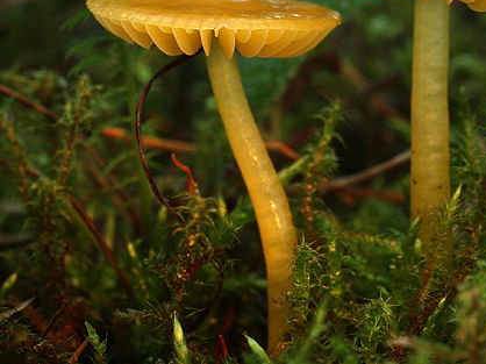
Prompt: Quick check: width of the brown stick @ (141, 134) (centimeters)?
Response: 0.1 cm

Prompt: Quick check: width of the curved mushroom stem @ (257, 187) (centimeters)?
Response: 0.4 cm

Prompt: What's the real length of the curved mushroom stem @ (257, 187), longest dimension?
A) 6.9 cm
B) 4.2 cm
C) 18.5 cm
D) 11.3 cm
Response: B)

